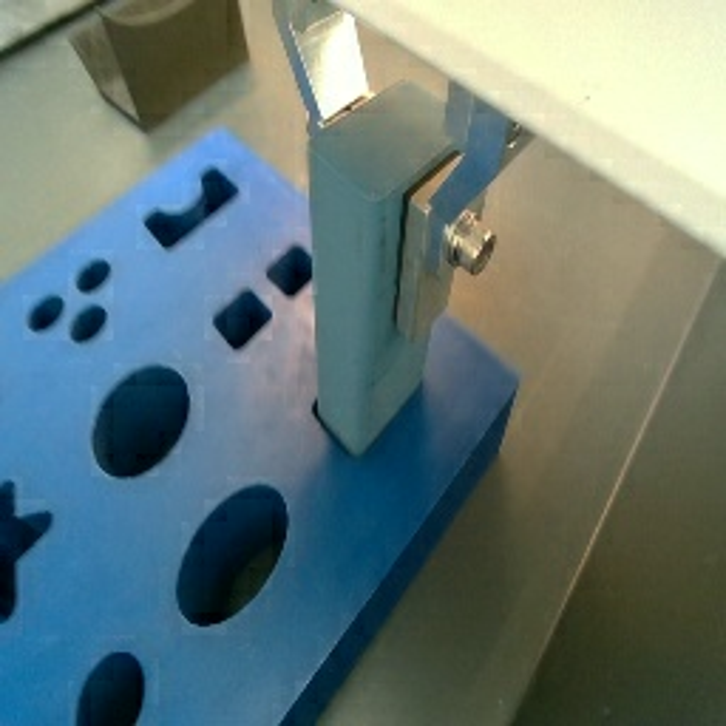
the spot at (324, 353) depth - 0.161 meters
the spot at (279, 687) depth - 0.144 meters
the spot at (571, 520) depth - 0.213 meters
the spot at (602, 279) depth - 0.281 meters
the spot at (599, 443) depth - 0.230 meters
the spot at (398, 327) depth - 0.145 meters
